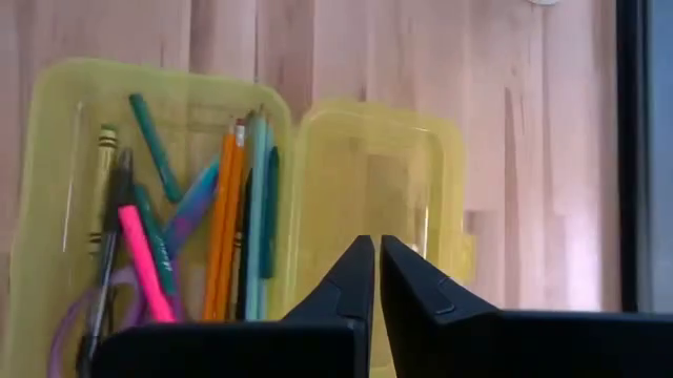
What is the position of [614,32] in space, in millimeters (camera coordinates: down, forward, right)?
(-167, 358, 288)

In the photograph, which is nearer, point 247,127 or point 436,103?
point 247,127

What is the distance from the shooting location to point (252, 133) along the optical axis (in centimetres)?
24.4

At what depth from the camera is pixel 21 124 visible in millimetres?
202

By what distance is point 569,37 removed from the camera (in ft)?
1.113

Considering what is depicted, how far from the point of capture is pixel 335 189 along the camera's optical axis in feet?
0.867

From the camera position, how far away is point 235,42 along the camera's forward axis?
0.240 m

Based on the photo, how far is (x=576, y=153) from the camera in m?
0.343

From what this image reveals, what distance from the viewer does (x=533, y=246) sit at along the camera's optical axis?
0.325 metres

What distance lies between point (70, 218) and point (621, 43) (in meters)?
0.514

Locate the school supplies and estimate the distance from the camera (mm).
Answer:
(183, 223), 226 mm

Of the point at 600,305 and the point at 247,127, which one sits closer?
the point at 247,127

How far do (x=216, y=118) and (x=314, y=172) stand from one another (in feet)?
0.262

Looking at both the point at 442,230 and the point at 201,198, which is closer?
the point at 201,198

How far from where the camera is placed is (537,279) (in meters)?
0.327

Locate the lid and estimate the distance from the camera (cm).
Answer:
(367, 194), 27.2 cm

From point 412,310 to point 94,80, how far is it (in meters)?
0.245

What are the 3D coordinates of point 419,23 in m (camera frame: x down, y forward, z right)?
(-0.140, 0.286, 0.064)

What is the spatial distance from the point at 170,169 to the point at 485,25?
29.1cm
